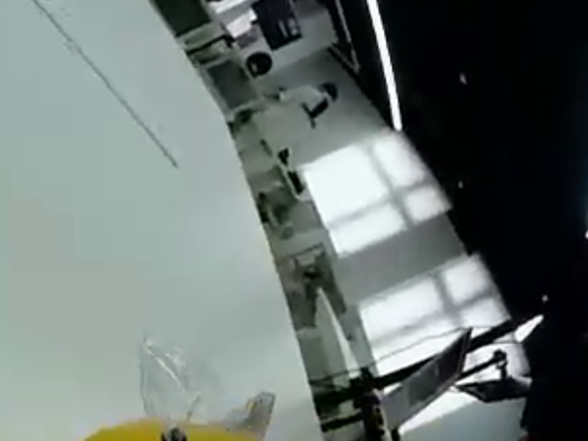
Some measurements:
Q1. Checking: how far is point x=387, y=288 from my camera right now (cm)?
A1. 489.0 centimetres

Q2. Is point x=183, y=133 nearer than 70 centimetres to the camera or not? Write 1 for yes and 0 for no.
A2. 1

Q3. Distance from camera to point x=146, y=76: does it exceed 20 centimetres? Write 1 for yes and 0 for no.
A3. 1

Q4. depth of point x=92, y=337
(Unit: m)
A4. 0.176 metres

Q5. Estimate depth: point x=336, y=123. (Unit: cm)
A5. 601.5 centimetres

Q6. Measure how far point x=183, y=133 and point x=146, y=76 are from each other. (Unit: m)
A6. 0.098 metres

